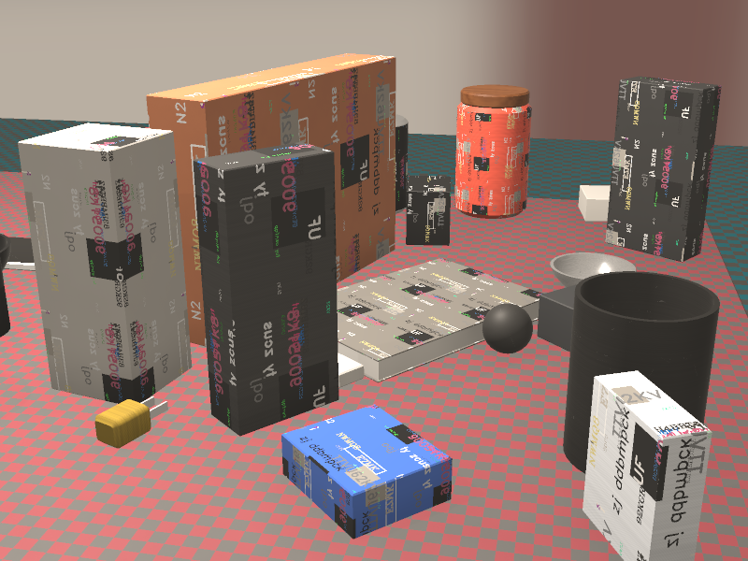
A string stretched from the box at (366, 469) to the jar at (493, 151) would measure 60 cm.
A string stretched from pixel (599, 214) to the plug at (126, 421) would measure 65 cm.
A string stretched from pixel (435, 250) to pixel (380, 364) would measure 31 cm.
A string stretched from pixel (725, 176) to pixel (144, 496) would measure 423 cm.
